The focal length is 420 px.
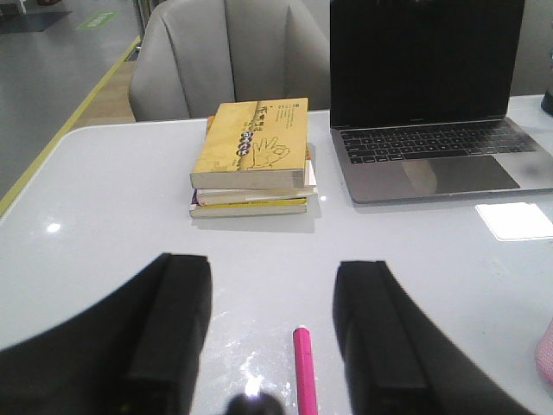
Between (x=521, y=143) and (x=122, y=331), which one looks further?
(x=521, y=143)

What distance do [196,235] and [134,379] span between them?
18.26 inches

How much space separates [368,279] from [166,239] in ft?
1.504

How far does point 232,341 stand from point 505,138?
52.4cm

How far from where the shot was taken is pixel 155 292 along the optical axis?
0.095 meters

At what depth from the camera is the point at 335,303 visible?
113 millimetres

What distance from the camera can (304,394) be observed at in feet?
1.136

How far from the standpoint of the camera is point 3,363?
2.54 inches

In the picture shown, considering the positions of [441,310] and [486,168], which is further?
[486,168]

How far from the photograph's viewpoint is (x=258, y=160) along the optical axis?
543mm

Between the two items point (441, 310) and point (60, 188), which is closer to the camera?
point (441, 310)

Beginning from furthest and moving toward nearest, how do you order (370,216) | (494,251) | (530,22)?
(530,22)
(370,216)
(494,251)

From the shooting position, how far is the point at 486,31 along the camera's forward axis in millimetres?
666

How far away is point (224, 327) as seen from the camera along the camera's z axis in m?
0.419

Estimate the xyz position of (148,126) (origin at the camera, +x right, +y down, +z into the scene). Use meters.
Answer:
(-0.239, -0.114, 0.786)

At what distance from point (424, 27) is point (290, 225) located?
382 mm

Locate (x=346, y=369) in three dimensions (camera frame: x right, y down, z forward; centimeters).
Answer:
(1.6, 4.1, 9.8)

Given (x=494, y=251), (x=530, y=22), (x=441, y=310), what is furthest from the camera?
(x=530, y=22)

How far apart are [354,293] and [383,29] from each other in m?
0.639

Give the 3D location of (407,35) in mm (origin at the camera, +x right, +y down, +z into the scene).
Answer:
(202, -237, 663)

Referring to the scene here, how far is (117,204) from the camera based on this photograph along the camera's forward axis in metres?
0.595

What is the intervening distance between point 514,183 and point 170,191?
0.472 meters

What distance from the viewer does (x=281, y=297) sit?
445 mm
